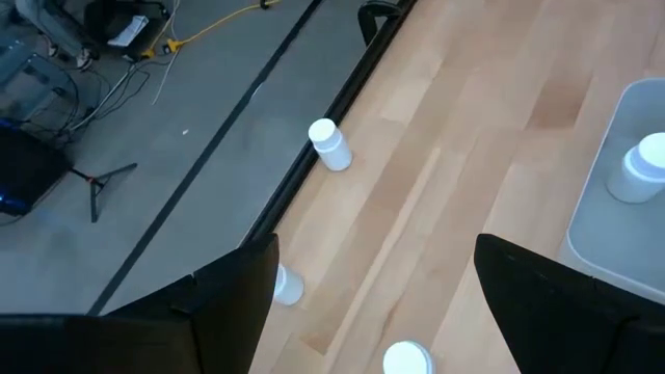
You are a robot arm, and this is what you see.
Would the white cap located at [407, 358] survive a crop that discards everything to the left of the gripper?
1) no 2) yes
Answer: 2
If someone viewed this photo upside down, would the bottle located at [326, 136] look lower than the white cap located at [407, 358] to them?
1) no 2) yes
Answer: 2
